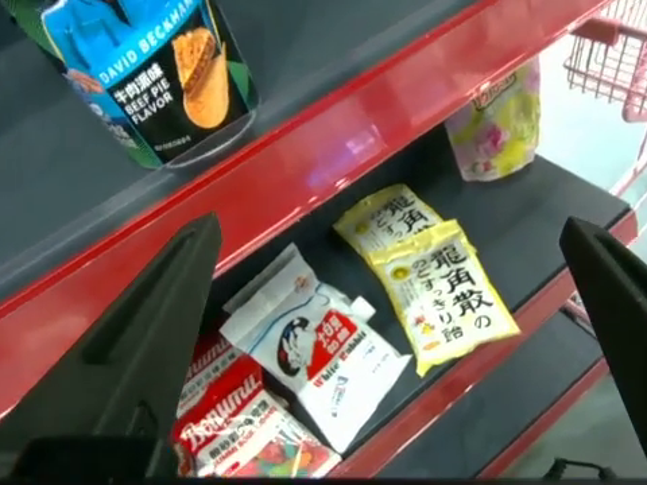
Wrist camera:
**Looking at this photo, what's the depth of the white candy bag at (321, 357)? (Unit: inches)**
21.6 inches

